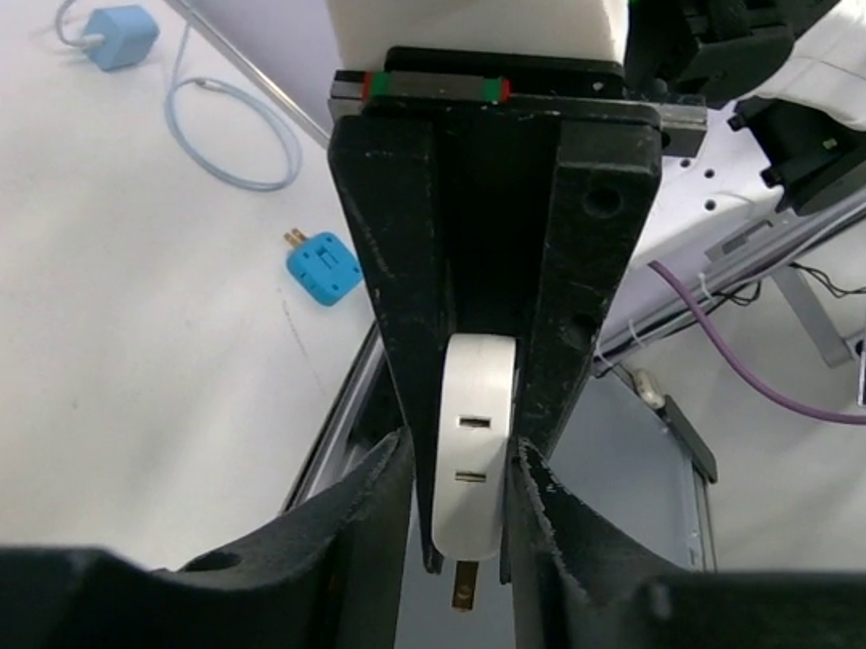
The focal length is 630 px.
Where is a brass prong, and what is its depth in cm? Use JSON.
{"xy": [463, 598], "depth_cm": 16.9}
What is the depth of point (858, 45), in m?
0.29
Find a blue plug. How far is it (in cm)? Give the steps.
Pixel: (320, 264)
Edges: (292, 231), (347, 293)
Apparent size = √((347 − 292)² + (293 − 231)²) = 83 px
Physical size ≈ 7.6 cm
Depth = focal length × physical size ÷ apparent size = 630 × 7.6 ÷ 83 = 57.7 cm
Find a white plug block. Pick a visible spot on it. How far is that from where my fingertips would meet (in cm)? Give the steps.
Where the fingertips would meet: pixel (459, 448), depth ≈ 14.9 cm
White plug block: pixel (477, 392), depth ≈ 14.8 cm
Forward = object depth − fingertip depth = 14.8 − 14.9 = -0.1 cm
Right of the fingertips ≈ 0.4 cm
Down from the fingertips ≈ -1.3 cm
Straight-line distance = √(forward² + right² + down²) = √((-0.1)² + 0.4² + (-1.3)²) = 1.4 cm
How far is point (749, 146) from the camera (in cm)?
41.9
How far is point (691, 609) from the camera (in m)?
0.03
